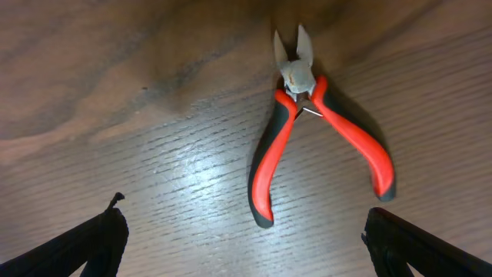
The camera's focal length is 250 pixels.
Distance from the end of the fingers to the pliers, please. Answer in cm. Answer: Looks like 6.8 cm.
